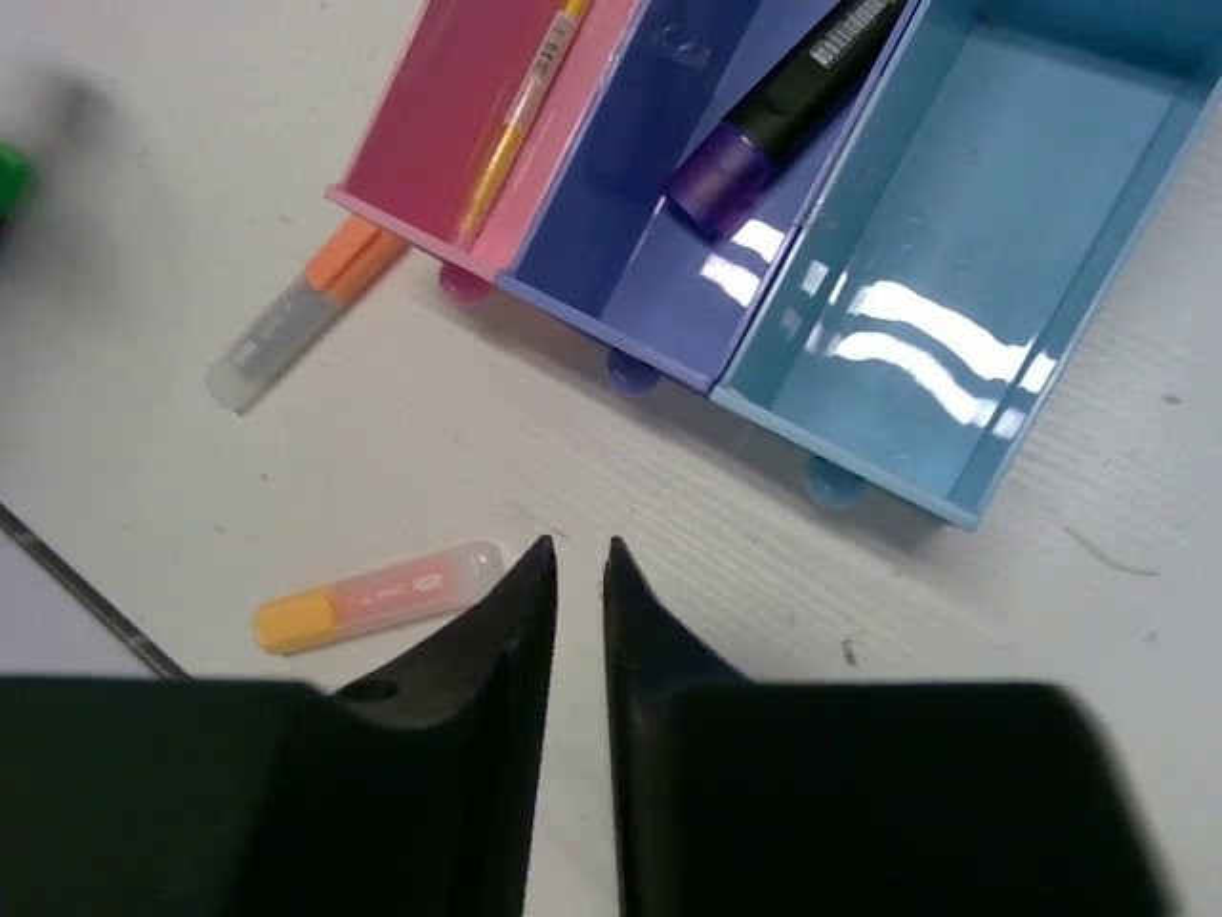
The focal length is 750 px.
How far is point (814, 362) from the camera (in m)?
0.263
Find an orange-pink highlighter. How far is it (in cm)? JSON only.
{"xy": [379, 595], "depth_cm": 30.3}
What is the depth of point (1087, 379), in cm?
23.8
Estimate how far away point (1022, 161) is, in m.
0.245
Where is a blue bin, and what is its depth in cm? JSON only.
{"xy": [650, 268], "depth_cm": 28.5}
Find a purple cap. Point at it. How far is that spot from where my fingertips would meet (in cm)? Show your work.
Where the fingertips would meet: at (579, 553), depth ≈ 14.9 cm
Purple cap: at (724, 180), depth ≈ 26.1 cm
Forward = object depth - fingertip depth = 26.1 - 14.9 = 11.2 cm
Right of the fingertips ≈ 4.6 cm
Down from the fingertips ≈ -11.8 cm
Straight-line distance = √(forward² + right² + down²) = √(11.2² + 4.6² + (-11.8)²) = 16.9 cm
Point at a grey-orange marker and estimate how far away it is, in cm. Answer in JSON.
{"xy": [306, 316], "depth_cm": 32.8}
